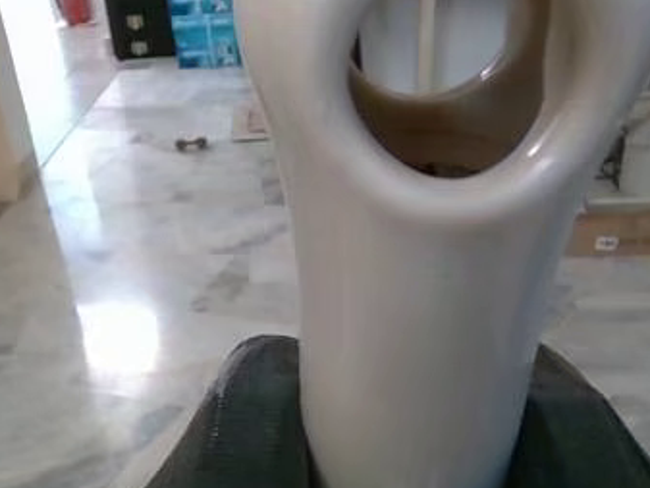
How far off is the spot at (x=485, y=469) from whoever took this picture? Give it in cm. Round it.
~7 cm

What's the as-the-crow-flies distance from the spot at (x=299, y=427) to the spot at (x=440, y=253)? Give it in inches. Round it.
~1 in

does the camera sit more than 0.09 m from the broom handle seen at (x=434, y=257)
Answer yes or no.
no

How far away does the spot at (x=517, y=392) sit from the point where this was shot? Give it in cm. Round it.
~7 cm

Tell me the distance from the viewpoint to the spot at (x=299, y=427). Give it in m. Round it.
~0.07 m

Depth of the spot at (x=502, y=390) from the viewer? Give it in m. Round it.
~0.07 m

